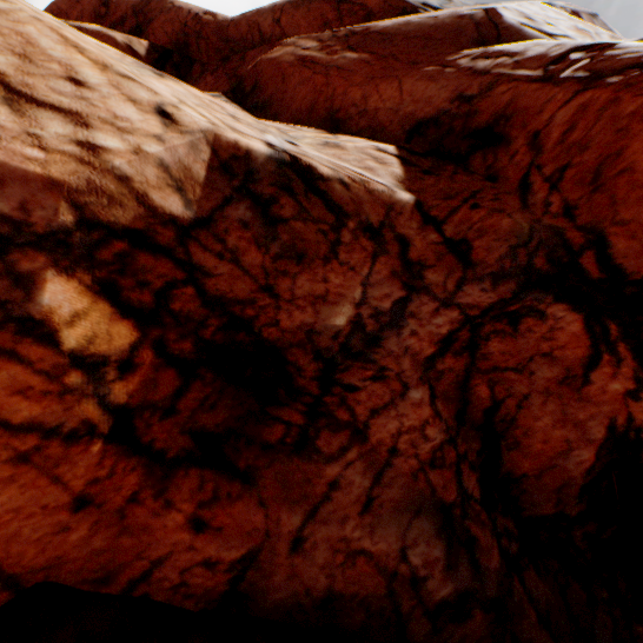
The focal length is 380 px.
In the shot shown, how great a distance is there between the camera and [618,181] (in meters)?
5.34

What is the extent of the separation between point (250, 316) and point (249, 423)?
1.57 metres

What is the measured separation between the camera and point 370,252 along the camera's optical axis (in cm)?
531

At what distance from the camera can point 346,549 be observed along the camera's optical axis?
4211 millimetres

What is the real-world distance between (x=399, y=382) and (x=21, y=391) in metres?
3.95

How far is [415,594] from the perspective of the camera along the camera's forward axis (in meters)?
4.27

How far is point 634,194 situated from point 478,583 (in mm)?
5361

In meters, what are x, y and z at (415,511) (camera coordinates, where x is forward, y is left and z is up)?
(4.54, -1.13, -2.31)

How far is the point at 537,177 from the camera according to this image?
6.26m

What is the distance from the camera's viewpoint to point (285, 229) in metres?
4.81

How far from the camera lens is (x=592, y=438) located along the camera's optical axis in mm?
5431

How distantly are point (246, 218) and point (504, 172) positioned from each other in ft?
15.1

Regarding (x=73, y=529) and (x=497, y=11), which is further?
(x=497, y=11)

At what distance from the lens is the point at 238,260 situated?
448cm

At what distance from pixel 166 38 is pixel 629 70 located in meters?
15.3

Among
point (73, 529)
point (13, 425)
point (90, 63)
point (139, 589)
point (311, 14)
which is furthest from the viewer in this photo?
point (311, 14)

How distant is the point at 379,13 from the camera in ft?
42.0

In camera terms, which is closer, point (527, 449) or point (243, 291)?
point (243, 291)

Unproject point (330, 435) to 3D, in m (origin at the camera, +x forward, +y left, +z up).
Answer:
(4.58, -0.10, -1.40)

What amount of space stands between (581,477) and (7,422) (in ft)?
22.4

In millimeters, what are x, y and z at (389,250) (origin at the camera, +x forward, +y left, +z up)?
(5440, -951, 1005)

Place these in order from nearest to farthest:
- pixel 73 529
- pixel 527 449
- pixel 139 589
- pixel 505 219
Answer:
pixel 73 529
pixel 139 589
pixel 527 449
pixel 505 219

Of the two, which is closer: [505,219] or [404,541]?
[404,541]
